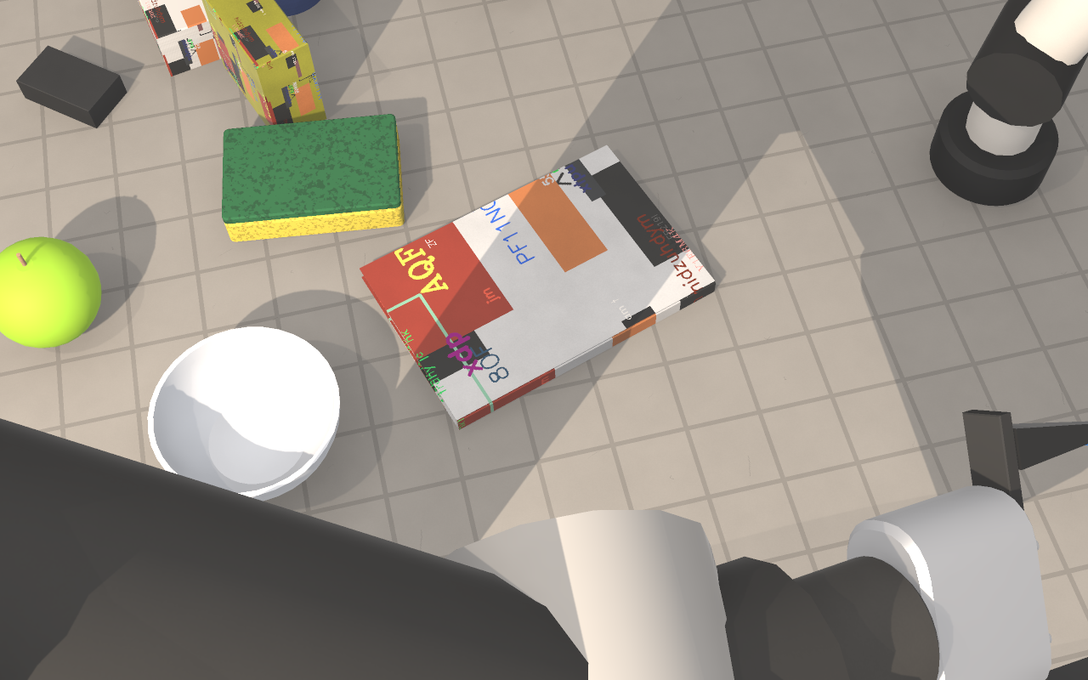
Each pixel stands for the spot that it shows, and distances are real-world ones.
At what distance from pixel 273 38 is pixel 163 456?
26.9 centimetres

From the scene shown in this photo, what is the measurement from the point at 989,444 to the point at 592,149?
437 mm

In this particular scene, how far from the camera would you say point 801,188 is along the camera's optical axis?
851mm

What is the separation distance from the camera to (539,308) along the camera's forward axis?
799 mm

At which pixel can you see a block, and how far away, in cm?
(71,87), 88.0 cm

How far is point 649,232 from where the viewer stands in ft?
2.703

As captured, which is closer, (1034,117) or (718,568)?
(718,568)

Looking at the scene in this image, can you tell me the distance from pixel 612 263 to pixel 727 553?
0.190 metres

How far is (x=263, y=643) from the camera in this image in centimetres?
32.1

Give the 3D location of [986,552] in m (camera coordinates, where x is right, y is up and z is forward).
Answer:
(0.150, -0.072, 0.459)

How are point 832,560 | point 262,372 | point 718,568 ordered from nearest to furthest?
1. point 718,568
2. point 832,560
3. point 262,372

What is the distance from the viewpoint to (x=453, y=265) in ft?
2.673

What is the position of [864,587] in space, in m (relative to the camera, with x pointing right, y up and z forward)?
(0.105, -0.081, 0.443)

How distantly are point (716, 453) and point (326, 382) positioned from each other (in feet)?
0.728

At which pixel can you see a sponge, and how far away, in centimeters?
[312, 178], 83.0 centimeters

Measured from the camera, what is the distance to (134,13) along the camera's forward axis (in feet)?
3.072

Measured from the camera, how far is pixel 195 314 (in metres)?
0.814

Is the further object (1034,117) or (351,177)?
(351,177)

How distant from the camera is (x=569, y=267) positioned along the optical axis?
0.812 metres
